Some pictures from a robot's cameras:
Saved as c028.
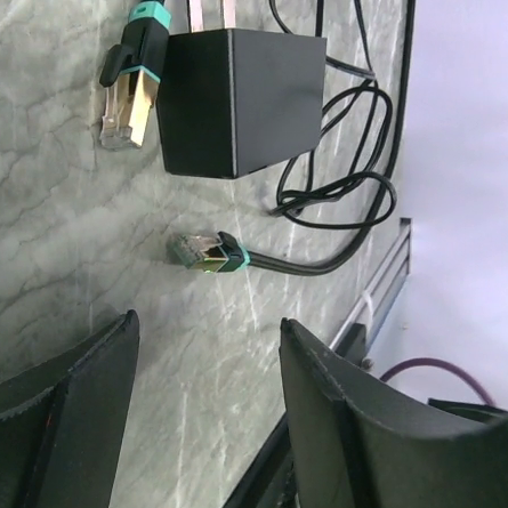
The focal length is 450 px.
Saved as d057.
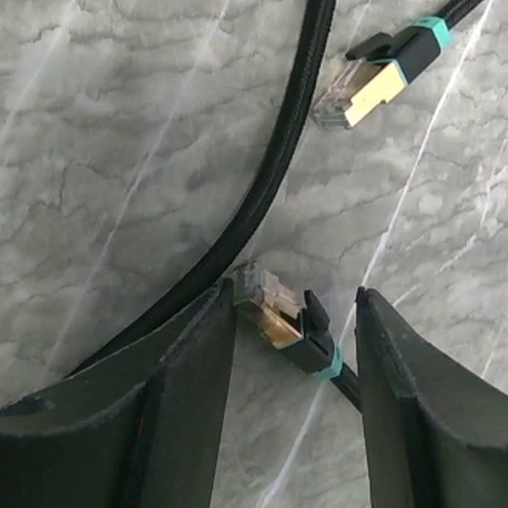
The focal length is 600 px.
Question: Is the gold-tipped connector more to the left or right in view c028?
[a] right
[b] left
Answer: b

